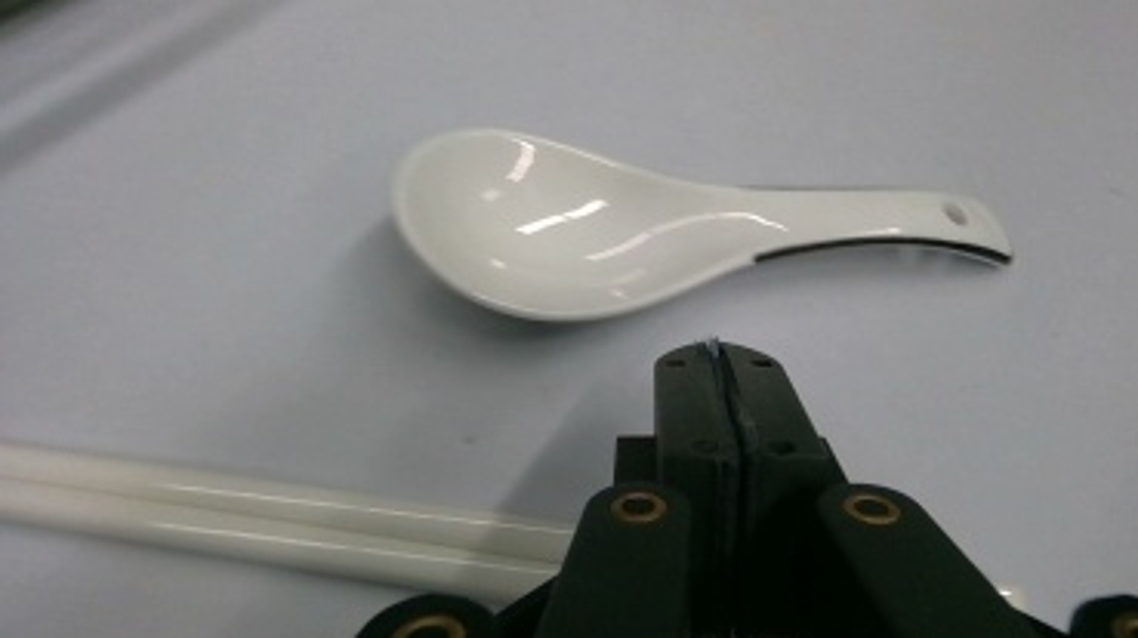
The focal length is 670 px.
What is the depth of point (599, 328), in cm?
13.8
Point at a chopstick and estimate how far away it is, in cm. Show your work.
Pixel: (473, 553)
Endpoints: (275, 562), (286, 485)
Span in pixels = sqrt((286 - 275)^2 + (562 - 485)^2) = 78 px
True span: about 1.3 cm
Depth = focal length * true span / span in pixels = 670 * 1.3 / 78 = 11.2 cm
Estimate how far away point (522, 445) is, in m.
0.125
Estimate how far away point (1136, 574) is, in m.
0.131
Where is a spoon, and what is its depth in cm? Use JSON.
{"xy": [565, 235], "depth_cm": 13.4}
